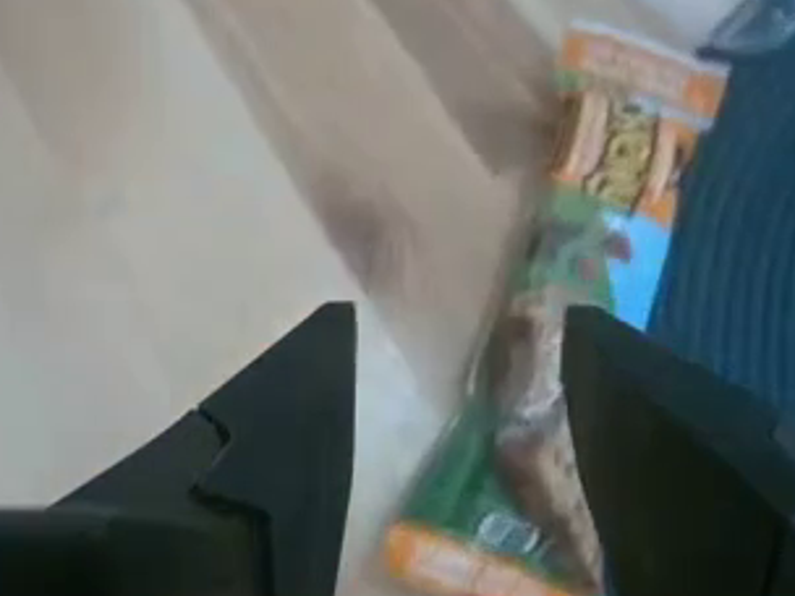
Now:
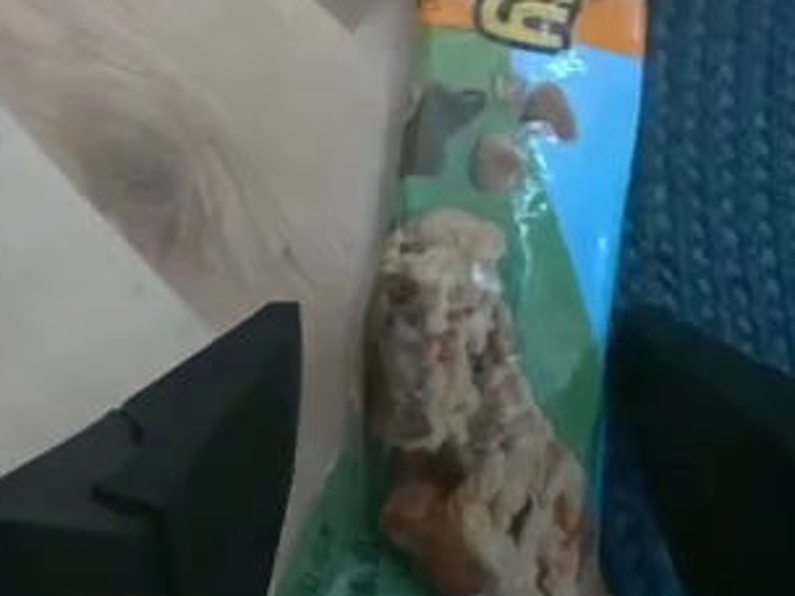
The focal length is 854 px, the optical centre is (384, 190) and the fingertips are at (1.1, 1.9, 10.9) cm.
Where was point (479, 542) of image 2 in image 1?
[546, 474]
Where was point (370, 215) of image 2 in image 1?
[493, 281]
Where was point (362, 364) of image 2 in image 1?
[484, 364]
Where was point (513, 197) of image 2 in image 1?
[592, 286]
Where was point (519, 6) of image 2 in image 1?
[608, 186]
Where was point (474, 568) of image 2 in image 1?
[541, 490]
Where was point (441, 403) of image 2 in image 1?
[537, 390]
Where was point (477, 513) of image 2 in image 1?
[547, 457]
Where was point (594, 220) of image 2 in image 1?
[635, 309]
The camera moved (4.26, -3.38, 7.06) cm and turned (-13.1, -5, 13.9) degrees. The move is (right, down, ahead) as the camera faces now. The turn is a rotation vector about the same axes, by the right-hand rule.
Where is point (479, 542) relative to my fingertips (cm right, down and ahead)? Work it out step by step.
In image 1: (546, 474)
Lens distortion: small
With the camera's turn undone = (546, 474) rotated by (13.1, 5, -13.9) degrees = (655, 220)
Parallax in y = 220 - 542 = -322 px
Pixels from centre = 220 - 190 = 30 px
Depth = (focal length × move down - pixels from centre × move ahead) / parallax = (854 × (-3.38) - 30 × 7.06) / (-322) = (-2886.52 - 211.8) / (-322) = -3098.32 / (-322) = 9.6 cm
Right of the camera = (x - centre x) × depth / focal length = (479 - 384) × 9.6 / 854 = 1.1 cm
Down from the camera = (y - centre y) × depth / focal length = (542 - 190) × 9.6 / 854 = 4.0 cm
From the fingertips = (right, down, depth) - fingertips = (1.1, 4.0, 9.6) - (1.1, 1.9, 10.9) = (0.0, 2.1, -1.3) cm
Between the fingers? maybe
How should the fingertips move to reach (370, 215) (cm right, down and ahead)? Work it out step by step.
In image 1: (493, 281)
Lens distortion: small
With the camera's turn undone = (493, 281) rotated by (13.1, 5, -13.9) degrees = (565, 48)
Parallax in x = 565 - 370 = 195 px
Pixels from centre = 565 - 384 = 181 px
Depth = (focal length × move right - pixels from centre × move ahead) / parallax = (854 × 4.26 - 181 × 7.06) / 195 = (3638.04 - 1277.86) / 195 = 2360.18 / 195 = 12.1 cm
Right of the camera = (x - centre x) × depth / focal length = (370 - 384) × 12.1 / 854 = -0.2 cm
Down from the camera = (y - centre y) × depth / focal length = (215 - 190) × 12.1 / 854 = 0.4 cm
From the fingertips = (right, down, depth) - fingertips = (-0.2, 0.4, 12.1) - (1.1, 1.9, 10.9) = (-1.3, -1.5, 1.2) cm
Between the fingers? no
